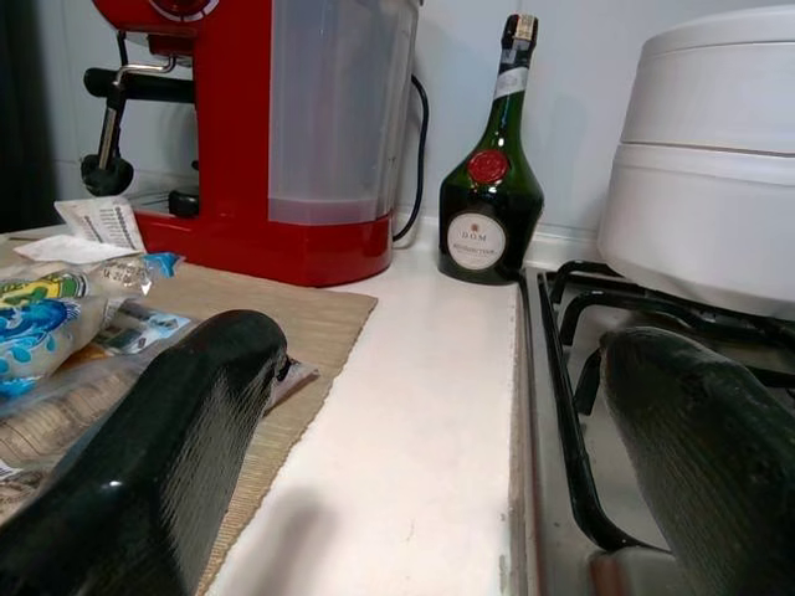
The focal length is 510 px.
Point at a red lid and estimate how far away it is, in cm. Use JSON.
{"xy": [487, 167], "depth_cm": 45.2}
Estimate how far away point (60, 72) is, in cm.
64.1
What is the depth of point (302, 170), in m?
0.38
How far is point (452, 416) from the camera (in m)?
0.24
